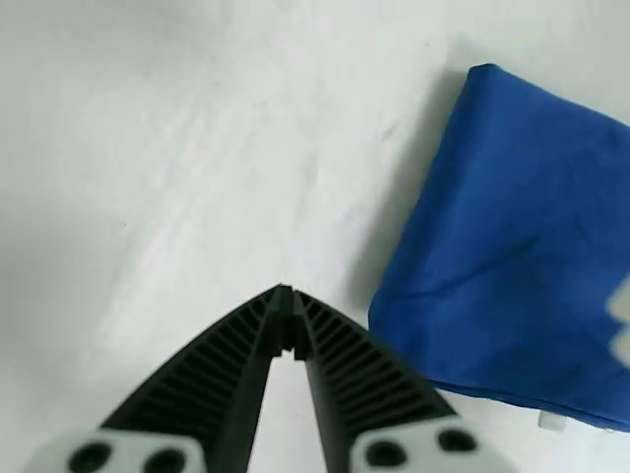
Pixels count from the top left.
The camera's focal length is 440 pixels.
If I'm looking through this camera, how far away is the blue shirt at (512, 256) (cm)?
21.0
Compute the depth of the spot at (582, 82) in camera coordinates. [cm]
20.9
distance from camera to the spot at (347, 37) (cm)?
19.6
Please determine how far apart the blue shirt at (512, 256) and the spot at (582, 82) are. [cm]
8.8
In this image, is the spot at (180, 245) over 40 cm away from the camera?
no
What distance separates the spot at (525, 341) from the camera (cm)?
21.6
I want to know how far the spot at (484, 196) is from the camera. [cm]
19.8
